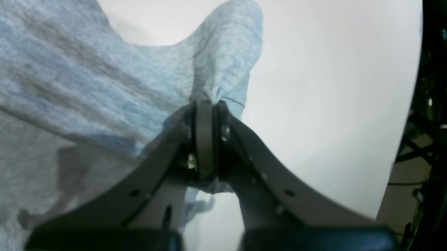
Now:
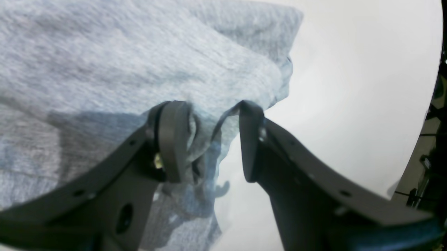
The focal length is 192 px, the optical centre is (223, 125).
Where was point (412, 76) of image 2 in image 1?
[367, 128]
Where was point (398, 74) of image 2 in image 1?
[353, 128]
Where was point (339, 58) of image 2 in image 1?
[297, 120]
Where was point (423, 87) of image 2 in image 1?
[379, 136]
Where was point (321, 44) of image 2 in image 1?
[278, 111]
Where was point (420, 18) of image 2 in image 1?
[366, 82]
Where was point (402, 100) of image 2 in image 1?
[361, 149]
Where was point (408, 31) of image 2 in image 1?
[357, 93]
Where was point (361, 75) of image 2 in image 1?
[319, 131]
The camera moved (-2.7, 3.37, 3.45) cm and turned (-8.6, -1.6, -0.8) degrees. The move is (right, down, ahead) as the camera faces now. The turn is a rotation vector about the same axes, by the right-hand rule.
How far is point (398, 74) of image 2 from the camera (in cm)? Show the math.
In image 1: (353, 128)
Lens distortion: small
Corrected for the turn = (353, 128) rotated by (8.6, 1.6, 0.8) degrees = (362, 101)
Shift in x = 362 - 398 = -36 px
Pixels from centre = 362 - 223 = 139 px
Depth = (focal length * move right - pixels from centre * move ahead) / shift = (192 * (-2.7) - 139 * 3.45) / (-36) = (-518.4 - 479.55) / (-36) = -997.95 / (-36) = 27.7 cm
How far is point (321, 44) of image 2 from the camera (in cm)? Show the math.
In image 1: (278, 111)
Lens distortion: small
Corrected for the turn = (278, 111) rotated by (8.6, 1.6, 0.8) degrees = (286, 82)
Shift in y = 82 - 44 = 38 px
Pixels from centre = 82 - 125 = -43 px
Depth = (focal length * move down - pixels from centre * move ahead) / shift = (192 * 3.37 - (-43) * 3.45) / 38 = (647.04 - (-148.35)) / 38 = 795.39 / 38 = 20.9 cm
